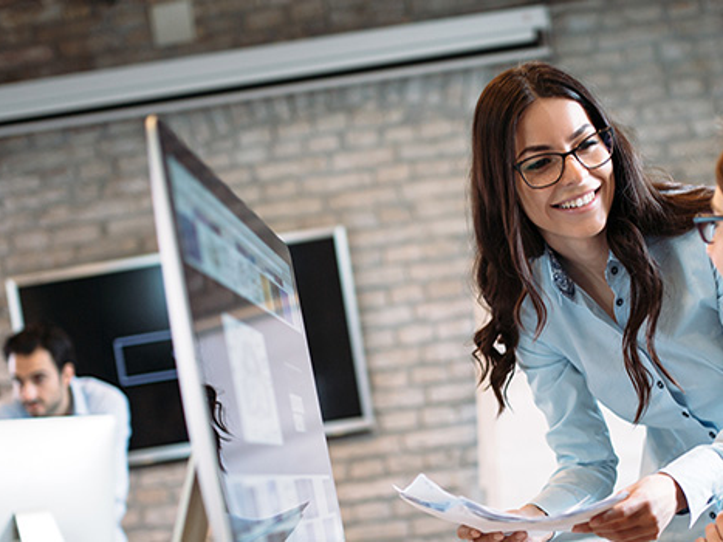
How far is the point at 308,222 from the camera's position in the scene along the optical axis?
15.1 feet

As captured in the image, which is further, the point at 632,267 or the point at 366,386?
the point at 366,386

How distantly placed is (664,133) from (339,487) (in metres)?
2.15

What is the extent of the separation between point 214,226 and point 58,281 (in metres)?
3.88

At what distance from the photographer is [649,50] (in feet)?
14.3

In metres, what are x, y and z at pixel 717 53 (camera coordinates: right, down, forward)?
(1.58, -0.97, 4.32)

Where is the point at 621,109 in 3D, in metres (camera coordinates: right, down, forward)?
(1.16, -0.73, 4.39)

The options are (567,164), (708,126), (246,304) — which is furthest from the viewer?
(708,126)

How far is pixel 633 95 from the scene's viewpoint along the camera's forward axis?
4.37 metres

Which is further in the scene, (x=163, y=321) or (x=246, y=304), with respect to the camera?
(x=163, y=321)

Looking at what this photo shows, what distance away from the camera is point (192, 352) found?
2.95 feet

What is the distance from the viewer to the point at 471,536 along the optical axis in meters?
1.52

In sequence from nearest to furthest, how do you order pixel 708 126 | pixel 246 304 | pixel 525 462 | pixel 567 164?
1. pixel 246 304
2. pixel 567 164
3. pixel 525 462
4. pixel 708 126

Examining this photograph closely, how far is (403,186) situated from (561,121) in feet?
9.48

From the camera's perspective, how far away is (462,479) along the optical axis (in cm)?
446

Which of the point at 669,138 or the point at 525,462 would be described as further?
the point at 669,138

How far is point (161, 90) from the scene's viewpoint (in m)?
4.55

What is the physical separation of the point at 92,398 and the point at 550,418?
279cm

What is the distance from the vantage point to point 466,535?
1523 mm

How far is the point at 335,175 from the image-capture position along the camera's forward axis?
15.1ft

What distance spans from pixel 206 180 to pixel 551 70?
0.83 metres

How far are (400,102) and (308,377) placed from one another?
3.15 meters

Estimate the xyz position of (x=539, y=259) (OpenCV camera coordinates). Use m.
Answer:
(0.33, -0.02, 1.81)
